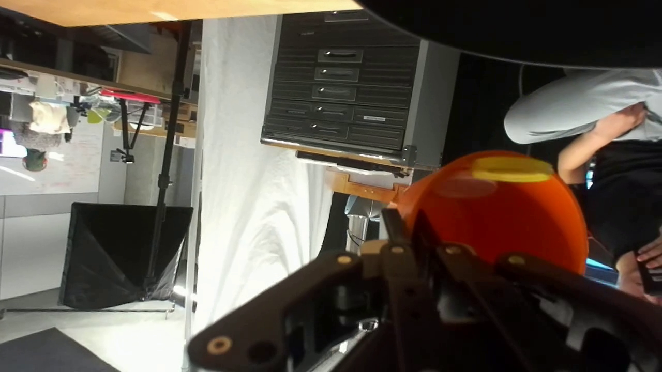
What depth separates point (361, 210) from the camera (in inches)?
83.44

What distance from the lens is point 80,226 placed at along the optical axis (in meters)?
1.26

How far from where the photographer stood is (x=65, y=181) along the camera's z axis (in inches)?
192.38

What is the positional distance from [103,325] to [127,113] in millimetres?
2546

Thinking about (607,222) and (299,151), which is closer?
(607,222)

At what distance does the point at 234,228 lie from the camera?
220.5 centimetres

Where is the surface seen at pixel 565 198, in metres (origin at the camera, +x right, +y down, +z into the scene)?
(0.113, 0.005, 0.183)

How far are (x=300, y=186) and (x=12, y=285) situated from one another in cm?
432.1

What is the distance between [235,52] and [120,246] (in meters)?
1.13

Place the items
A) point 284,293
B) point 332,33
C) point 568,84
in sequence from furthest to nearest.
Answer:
point 332,33
point 568,84
point 284,293

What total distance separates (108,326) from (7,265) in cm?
174.7

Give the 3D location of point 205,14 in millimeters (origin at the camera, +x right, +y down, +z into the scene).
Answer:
(-135, -186, 405)

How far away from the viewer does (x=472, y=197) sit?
21.3 centimetres

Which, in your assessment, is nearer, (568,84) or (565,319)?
(565,319)

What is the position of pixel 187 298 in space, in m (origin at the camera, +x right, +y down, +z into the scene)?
(-0.772, 0.589, 2.023)

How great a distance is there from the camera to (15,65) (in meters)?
1.74

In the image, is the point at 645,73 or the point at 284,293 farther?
the point at 645,73

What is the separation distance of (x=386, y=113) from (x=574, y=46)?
128.8cm

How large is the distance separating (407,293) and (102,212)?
146.0 centimetres

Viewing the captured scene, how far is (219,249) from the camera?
2.14 meters

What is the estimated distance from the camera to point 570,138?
134.7 cm

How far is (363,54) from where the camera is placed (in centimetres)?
149.2

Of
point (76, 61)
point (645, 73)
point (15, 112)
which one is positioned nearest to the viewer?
point (645, 73)
